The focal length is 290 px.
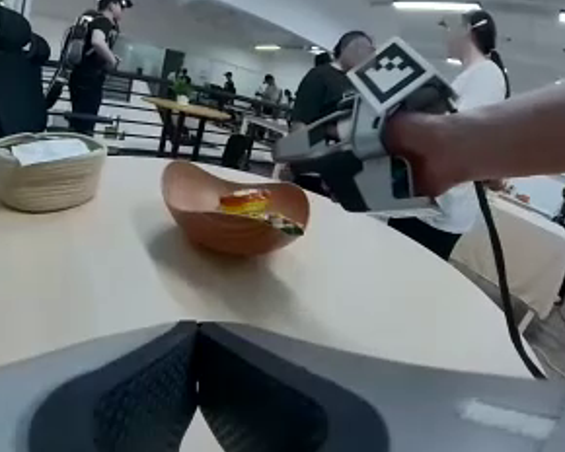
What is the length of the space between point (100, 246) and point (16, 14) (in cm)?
112.4

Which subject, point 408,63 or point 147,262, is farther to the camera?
point 147,262

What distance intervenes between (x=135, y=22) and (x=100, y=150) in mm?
4007

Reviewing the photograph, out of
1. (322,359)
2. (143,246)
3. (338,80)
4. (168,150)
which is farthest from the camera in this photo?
(168,150)

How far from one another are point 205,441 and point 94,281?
20.2cm

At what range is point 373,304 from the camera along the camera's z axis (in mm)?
449

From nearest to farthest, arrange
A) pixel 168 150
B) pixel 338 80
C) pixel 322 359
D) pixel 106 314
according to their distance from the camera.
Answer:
pixel 322 359
pixel 106 314
pixel 338 80
pixel 168 150

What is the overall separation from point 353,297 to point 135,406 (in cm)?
41.2

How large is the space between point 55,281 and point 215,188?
0.33m

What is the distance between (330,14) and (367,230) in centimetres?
479.3

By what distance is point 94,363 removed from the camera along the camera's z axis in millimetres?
71

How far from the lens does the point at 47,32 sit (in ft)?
7.43

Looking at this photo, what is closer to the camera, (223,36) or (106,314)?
(106,314)

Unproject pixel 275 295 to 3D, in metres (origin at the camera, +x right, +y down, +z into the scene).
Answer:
(-0.007, 0.091, 0.393)

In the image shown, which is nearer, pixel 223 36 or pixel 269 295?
pixel 269 295

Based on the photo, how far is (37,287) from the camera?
0.775 feet

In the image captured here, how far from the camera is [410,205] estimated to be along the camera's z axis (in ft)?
0.88

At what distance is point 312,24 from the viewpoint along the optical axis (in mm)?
4040

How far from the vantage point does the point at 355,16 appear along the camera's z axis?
4456 mm

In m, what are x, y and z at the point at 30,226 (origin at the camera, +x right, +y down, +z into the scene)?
(-0.335, 0.013, 0.304)

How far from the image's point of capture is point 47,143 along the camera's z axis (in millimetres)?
345

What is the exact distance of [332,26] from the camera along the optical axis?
4.29 meters

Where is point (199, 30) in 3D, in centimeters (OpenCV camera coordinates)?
(-108.1, -289.9, 364.4)
